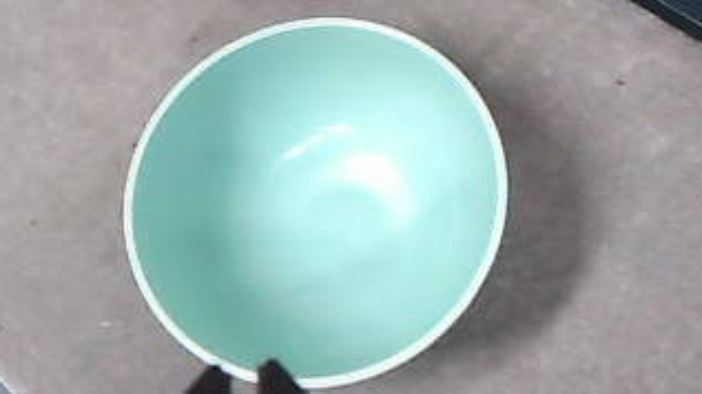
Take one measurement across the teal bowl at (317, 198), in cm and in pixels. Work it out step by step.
Actual span ~ 12.4 cm
Opposite edges: (128, 172), (503, 229)
Apparent span = sqrt((503 - 128)**2 + (229 - 172)**2) = 379 px
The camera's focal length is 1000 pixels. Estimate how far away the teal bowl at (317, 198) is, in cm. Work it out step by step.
Distance from the camera = focal length * actual span / apparent span = 1000 * 12.4 / 379 = 32.7 cm
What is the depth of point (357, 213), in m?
0.355
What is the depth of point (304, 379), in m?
0.305
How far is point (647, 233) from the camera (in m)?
0.327
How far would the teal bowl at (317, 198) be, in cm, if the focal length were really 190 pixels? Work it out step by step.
Distance from the camera = focal length * actual span / apparent span = 190 * 12.4 / 379 = 6.2 cm
